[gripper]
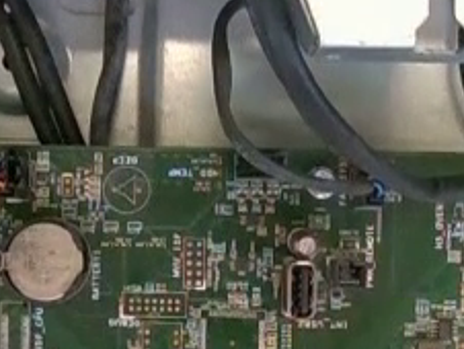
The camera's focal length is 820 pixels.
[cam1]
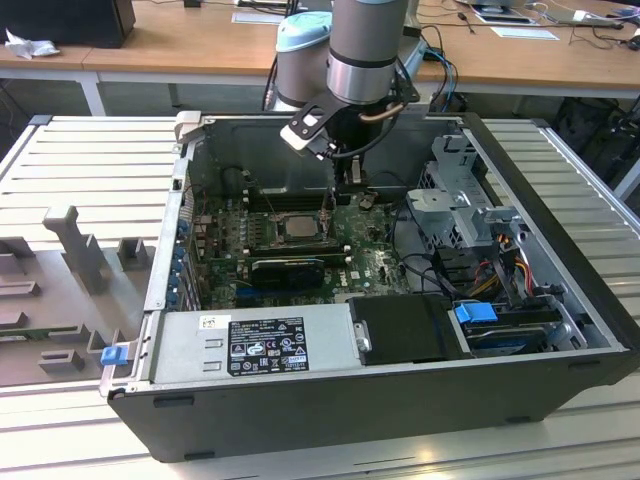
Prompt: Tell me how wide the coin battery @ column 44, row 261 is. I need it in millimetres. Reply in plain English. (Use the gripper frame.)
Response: The coin battery @ column 44, row 261 has a width of 20 mm.

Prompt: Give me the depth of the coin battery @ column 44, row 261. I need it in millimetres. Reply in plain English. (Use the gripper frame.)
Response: The distance between the camera and the coin battery @ column 44, row 261 comes out to 208 mm.

